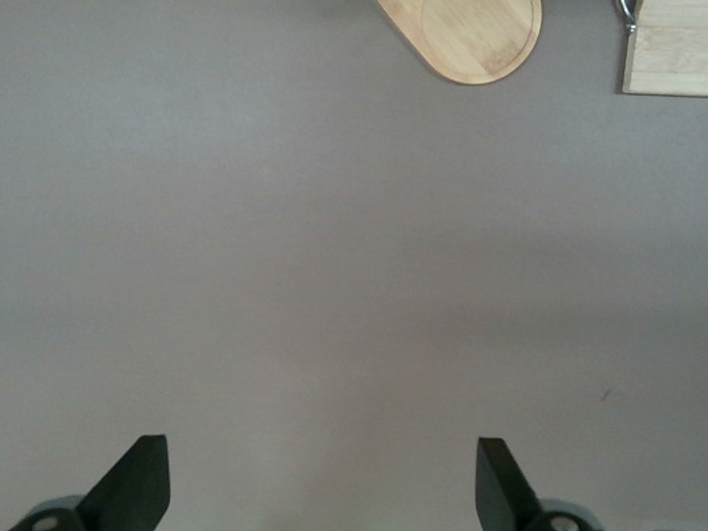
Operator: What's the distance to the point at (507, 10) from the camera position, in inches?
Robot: 21.9 in
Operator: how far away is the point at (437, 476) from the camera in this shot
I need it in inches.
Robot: 26.4 in
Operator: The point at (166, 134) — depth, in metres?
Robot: 0.600 m
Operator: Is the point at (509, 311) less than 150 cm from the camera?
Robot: yep
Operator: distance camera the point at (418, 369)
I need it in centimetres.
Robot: 64.4 cm
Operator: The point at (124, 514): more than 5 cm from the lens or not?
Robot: yep
